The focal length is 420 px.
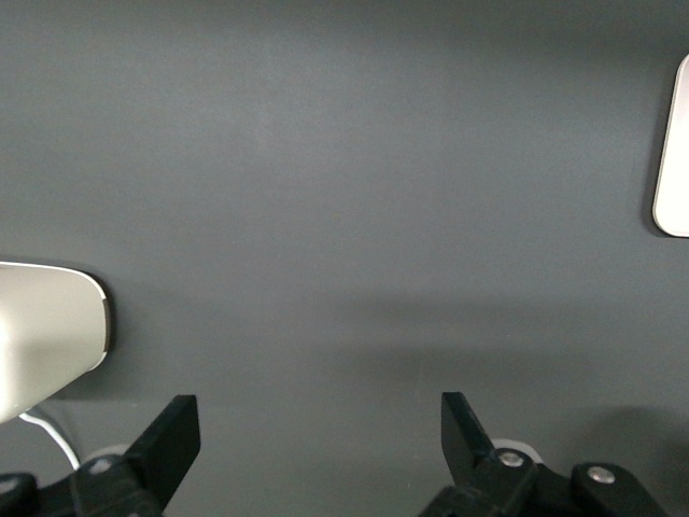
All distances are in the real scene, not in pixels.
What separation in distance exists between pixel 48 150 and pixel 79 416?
0.349 meters

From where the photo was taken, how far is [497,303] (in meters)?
0.529

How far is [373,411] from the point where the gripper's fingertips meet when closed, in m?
0.417

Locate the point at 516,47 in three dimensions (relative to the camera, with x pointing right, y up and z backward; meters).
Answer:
(0.194, 0.247, -0.476)

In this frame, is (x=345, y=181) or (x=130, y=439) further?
(x=130, y=439)

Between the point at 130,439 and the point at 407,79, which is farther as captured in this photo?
the point at 130,439

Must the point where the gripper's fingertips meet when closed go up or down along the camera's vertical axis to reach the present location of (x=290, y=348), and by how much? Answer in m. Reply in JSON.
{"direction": "down", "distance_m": 0.048}

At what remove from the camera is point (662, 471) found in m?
0.569

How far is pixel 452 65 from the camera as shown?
47.9 cm

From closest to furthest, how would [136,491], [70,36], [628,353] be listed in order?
[136,491] → [70,36] → [628,353]

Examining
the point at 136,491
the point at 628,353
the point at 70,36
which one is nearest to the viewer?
the point at 136,491

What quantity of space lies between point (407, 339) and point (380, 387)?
7.4 cm

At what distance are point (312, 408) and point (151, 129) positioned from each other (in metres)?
0.404

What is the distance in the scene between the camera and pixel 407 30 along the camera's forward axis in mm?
473

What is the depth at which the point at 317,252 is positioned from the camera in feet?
1.702

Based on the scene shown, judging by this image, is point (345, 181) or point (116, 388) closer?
point (345, 181)

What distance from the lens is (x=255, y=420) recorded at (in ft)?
1.835

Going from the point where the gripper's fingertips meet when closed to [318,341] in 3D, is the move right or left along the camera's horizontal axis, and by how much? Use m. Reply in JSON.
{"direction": "left", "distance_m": 0.028}

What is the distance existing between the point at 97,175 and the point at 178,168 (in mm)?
100

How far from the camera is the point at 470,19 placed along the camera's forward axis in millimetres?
471

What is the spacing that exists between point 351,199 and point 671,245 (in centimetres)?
40.2

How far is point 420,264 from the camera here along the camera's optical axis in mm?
521

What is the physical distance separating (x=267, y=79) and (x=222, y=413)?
0.428 metres

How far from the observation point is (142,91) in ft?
1.595

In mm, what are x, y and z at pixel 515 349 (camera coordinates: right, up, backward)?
(217, -112, -539)

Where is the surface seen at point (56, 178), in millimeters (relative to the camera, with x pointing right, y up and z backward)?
(-355, 103, -504)

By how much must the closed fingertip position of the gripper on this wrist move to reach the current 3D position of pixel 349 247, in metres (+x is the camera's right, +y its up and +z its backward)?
(0.012, 0.082, -0.353)
